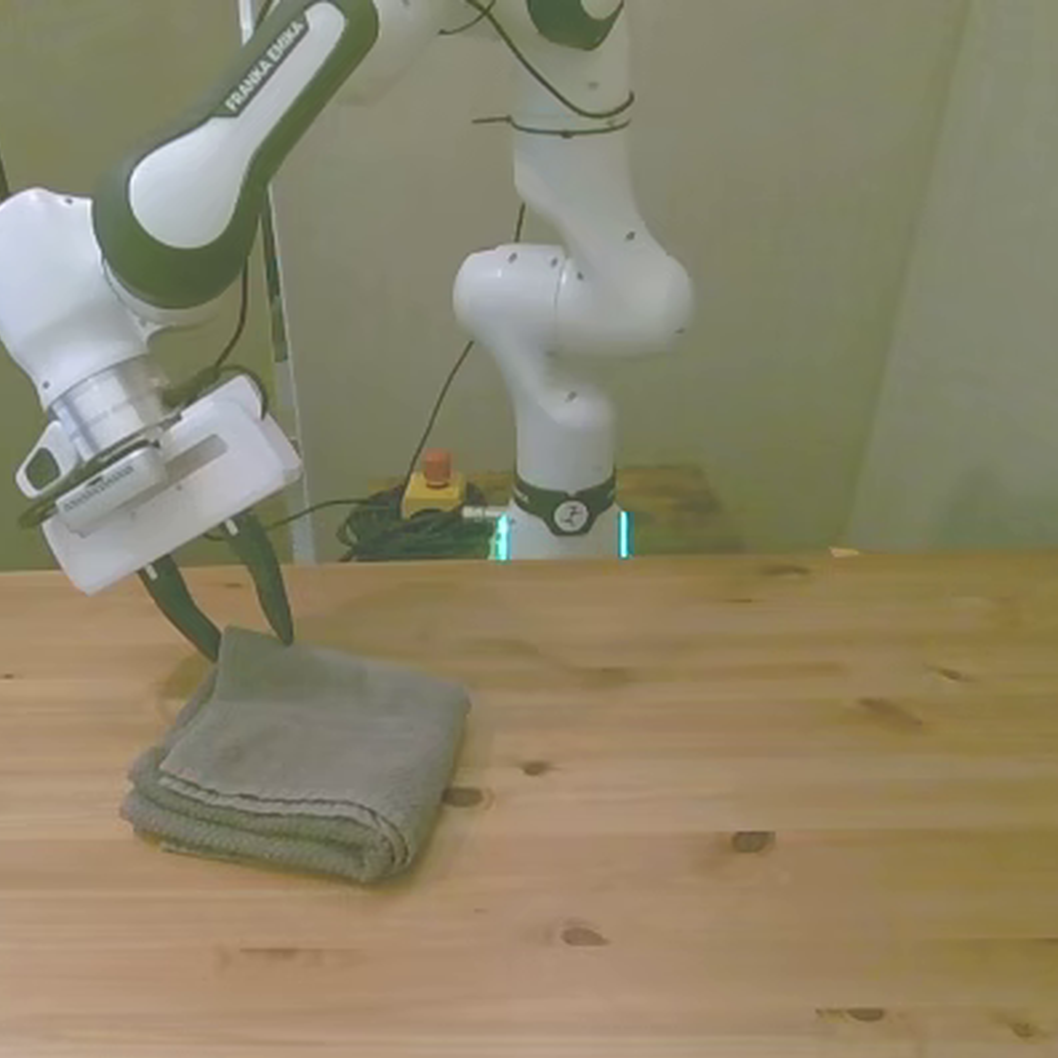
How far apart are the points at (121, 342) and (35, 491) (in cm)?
12.5
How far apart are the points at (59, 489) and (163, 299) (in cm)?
17.1
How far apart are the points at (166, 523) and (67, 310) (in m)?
0.155
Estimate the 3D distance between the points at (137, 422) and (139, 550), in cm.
9.7
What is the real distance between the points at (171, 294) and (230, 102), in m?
0.123
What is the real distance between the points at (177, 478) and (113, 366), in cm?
8.6
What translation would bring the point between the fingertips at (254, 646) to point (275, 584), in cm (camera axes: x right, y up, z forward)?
1.9, 4.5, -2.4
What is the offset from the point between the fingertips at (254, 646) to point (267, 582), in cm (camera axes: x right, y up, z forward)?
1.5, 4.6, -3.4
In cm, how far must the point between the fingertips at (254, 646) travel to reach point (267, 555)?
7.2
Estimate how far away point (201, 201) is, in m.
0.633
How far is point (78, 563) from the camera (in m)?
0.780
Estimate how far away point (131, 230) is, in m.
0.629
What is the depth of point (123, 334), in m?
0.722
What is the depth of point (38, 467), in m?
0.745
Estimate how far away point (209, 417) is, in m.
0.714
